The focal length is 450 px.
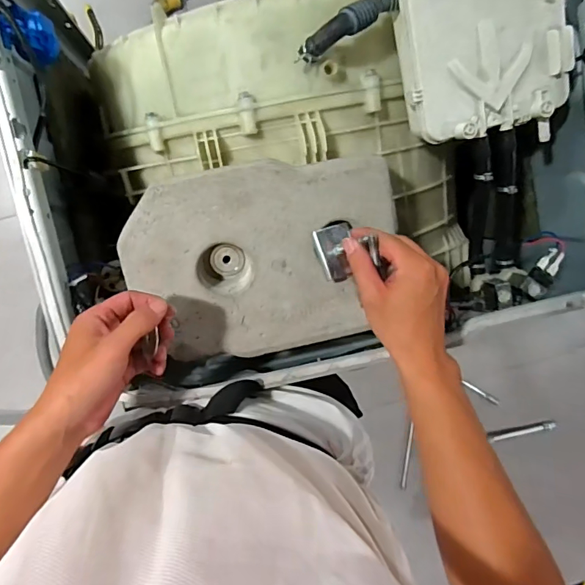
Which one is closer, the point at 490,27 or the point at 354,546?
the point at 354,546

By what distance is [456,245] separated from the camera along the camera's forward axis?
2.035ft

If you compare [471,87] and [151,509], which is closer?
[151,509]

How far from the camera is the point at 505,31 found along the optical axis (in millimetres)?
434

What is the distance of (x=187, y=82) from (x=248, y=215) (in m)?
0.17

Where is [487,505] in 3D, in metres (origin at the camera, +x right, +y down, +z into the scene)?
(0.141, 0.154, 0.350)

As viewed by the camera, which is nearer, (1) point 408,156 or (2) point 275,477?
(2) point 275,477

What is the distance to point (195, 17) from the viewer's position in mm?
440

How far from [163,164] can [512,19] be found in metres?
0.39

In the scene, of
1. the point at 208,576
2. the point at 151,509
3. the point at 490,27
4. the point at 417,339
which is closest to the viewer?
the point at 208,576

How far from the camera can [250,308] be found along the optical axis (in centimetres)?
45.4

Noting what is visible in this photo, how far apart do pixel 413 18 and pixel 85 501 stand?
1.524 feet

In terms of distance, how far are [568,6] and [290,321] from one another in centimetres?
41.8

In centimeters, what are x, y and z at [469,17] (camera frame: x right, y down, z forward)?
(16.3, -25.8, 41.7)

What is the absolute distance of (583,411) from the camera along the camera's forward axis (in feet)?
4.67

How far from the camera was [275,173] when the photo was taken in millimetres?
415

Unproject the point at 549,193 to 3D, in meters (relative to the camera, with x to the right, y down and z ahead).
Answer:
(0.325, -0.129, 0.591)

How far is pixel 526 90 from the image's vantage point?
0.46 meters

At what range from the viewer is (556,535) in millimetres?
1452

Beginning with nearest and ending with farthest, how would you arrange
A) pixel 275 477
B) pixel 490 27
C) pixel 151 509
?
pixel 151 509, pixel 275 477, pixel 490 27

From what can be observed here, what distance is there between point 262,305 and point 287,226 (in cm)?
8.3

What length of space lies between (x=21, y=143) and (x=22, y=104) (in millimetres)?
40

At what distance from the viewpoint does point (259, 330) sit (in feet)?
1.51
